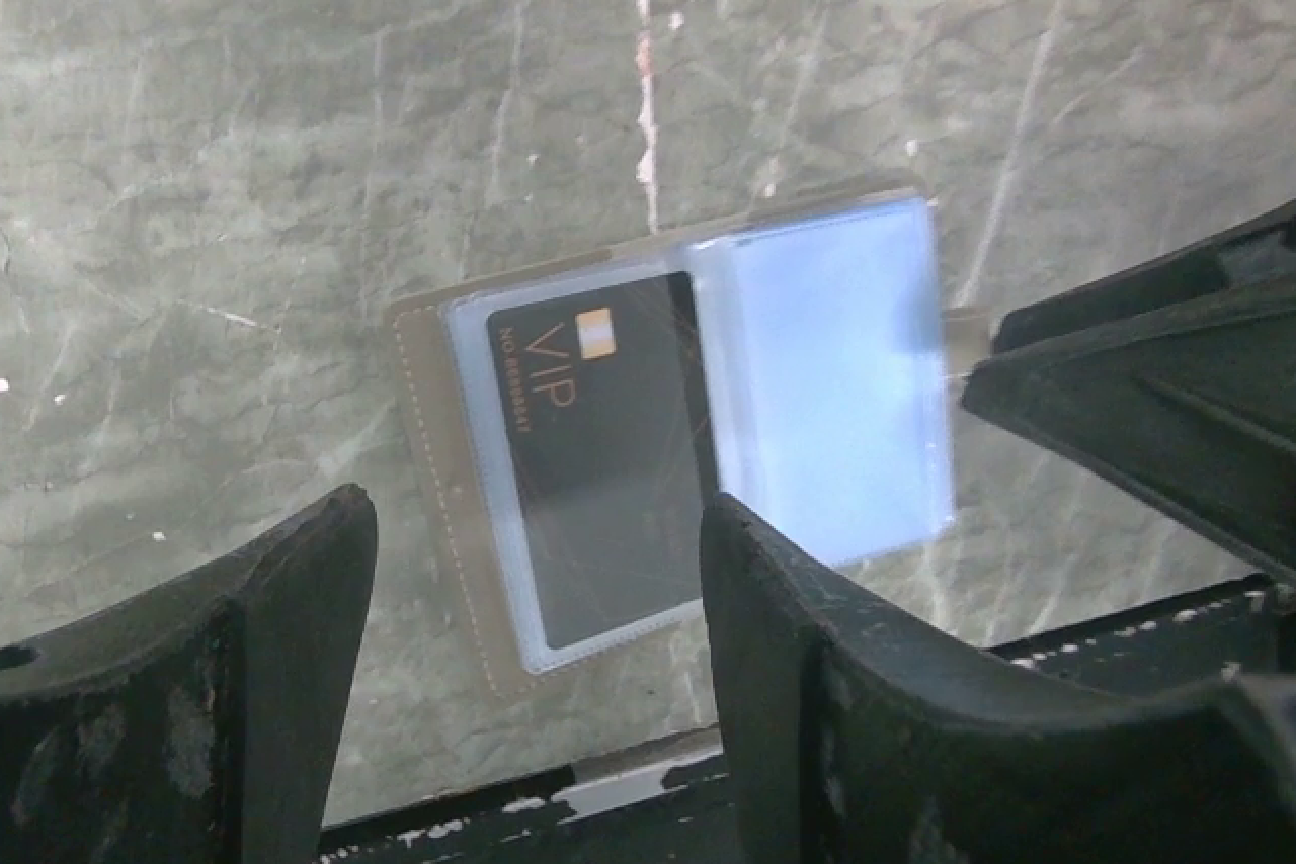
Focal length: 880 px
how wide is the black VIP credit card, more than 100 millimeters? Yes or no?
No

Estimate the actual length of the black VIP credit card. Answer in mm.
Around 87 millimeters

I want to know how far the black VIP credit card is from the camera. Answer in mm.
Around 212 millimeters

